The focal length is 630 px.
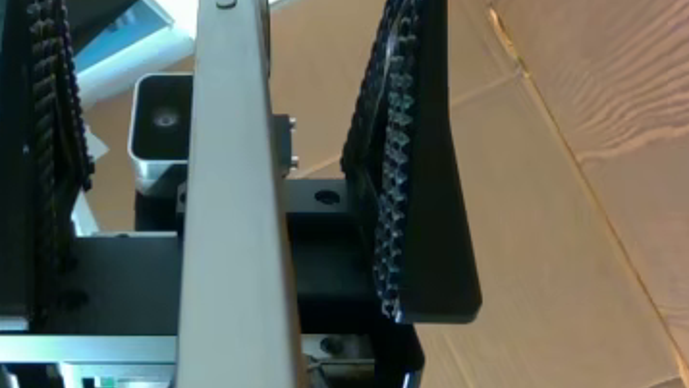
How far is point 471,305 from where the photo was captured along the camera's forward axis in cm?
13.4

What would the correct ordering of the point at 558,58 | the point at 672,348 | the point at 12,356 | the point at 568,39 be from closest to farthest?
the point at 12,356, the point at 568,39, the point at 558,58, the point at 672,348

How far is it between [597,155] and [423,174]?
2.056 ft

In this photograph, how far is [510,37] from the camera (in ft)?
2.579

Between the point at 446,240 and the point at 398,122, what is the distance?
26 millimetres

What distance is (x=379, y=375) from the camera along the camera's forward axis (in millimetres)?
154

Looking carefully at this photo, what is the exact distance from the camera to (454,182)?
13.1 centimetres

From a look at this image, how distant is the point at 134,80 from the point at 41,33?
2.428 ft

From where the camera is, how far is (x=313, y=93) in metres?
0.809

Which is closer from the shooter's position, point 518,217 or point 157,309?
point 157,309

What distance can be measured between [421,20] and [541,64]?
25.66 inches

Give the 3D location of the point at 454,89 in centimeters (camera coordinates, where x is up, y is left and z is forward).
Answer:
(12.7, -12.8, 79.3)

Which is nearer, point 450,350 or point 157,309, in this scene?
point 157,309

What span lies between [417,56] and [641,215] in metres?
0.613

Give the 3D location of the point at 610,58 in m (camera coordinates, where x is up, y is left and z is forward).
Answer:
(0.114, -0.218, 0.570)

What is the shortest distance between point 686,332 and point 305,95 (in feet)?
1.601

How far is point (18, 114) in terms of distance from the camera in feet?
0.379

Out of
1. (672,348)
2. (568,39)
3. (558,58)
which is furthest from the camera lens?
(672,348)

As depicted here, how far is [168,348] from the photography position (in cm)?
13.0

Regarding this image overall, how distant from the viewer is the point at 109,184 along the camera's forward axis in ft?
2.649

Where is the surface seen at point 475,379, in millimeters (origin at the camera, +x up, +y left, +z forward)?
(-219, -150, 783)

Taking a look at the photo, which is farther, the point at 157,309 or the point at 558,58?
the point at 558,58

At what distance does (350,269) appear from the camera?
0.566ft
